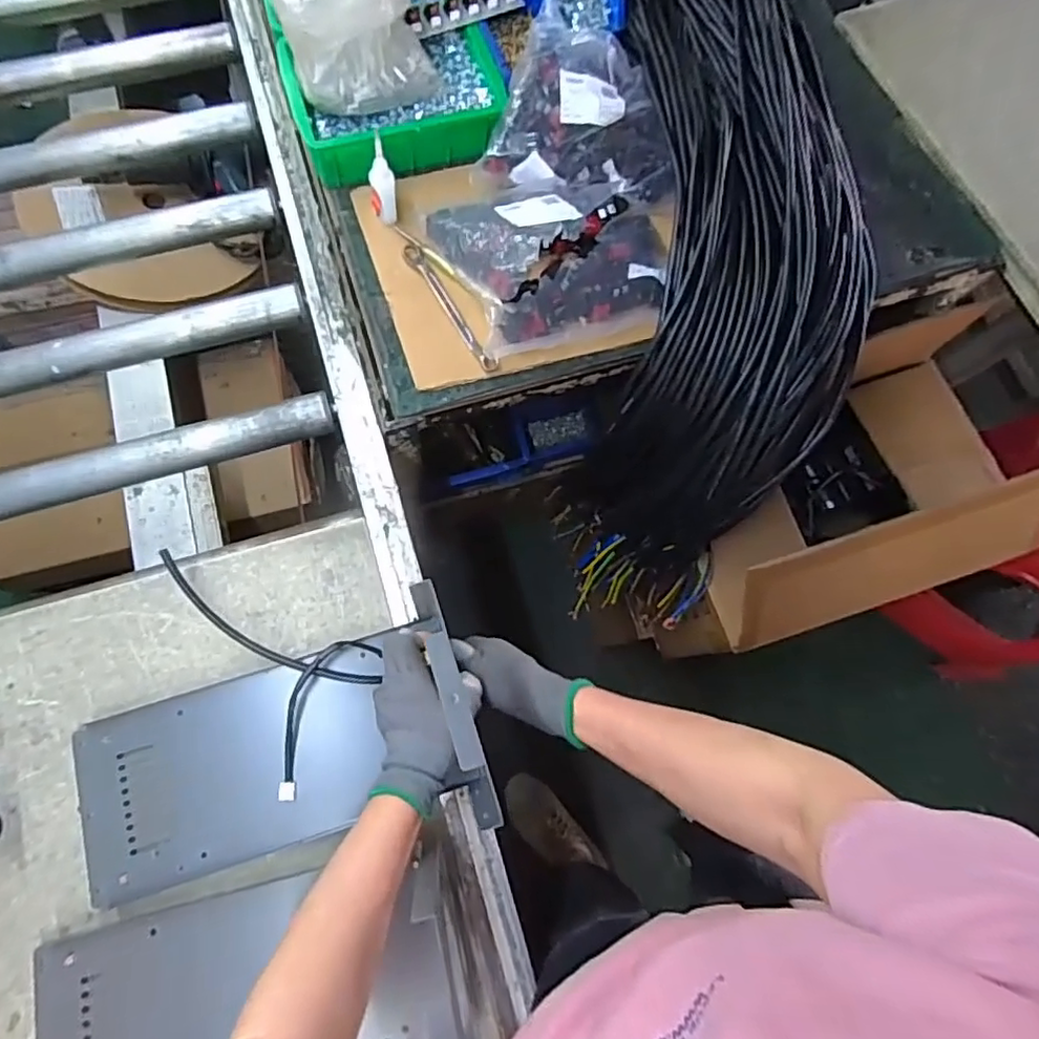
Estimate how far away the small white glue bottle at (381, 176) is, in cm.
72.4
